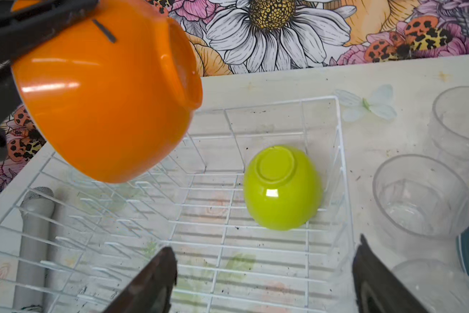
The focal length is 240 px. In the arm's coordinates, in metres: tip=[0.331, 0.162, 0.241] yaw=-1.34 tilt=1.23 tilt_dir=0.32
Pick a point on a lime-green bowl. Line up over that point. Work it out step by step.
Lime-green bowl: at (283, 192)
Going straight down, the gripper lands: below the picture
Offset right in the picture ≈ -0.015 m
Offset up in the picture ≈ 0.111 m
Picture right, in the arm's axes = (cos(yaw), sin(yaw)) = (cos(-1.34), sin(-1.34)) = (0.229, -0.973)
Picture up, in the arm's axes = (-sin(yaw), cos(yaw)) = (0.973, 0.229)
Move = offset right × picture right + offset up × picture up = -0.015 × (0.229, -0.973) + 0.111 × (0.973, 0.229) = (0.105, 0.040) m
Target = tip + move = (0.331, 0.162) + (0.105, 0.040) = (0.436, 0.202) m
Length of the move = √(0.105² + 0.040²) = 0.112 m
Lined up already (within 0.02 m)? 0.112 ≥ 0.02, so no
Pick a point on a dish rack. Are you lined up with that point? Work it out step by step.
Dish rack: at (259, 276)
Going straight down, the gripper lands: below the picture
Offset right in the picture ≈ -0.064 m
Offset up in the picture ≈ 0.049 m
Picture right, in the arm's axes = (cos(yaw), sin(yaw)) = (cos(-1.34), sin(-1.34)) = (0.229, -0.973)
Picture up, in the arm's axes = (-sin(yaw), cos(yaw)) = (0.973, 0.229)
Move = offset right × picture right + offset up × picture up = -0.064 × (0.229, -0.973) + 0.049 × (0.973, 0.229) = (0.033, 0.073) m
Target = tip + move = (0.331, 0.162) + (0.033, 0.073) = (0.364, 0.235) m
Length of the move = √(0.033² + 0.073²) = 0.080 m
Lined up (within 0.02 m)? 0.080 ≥ 0.02, so no
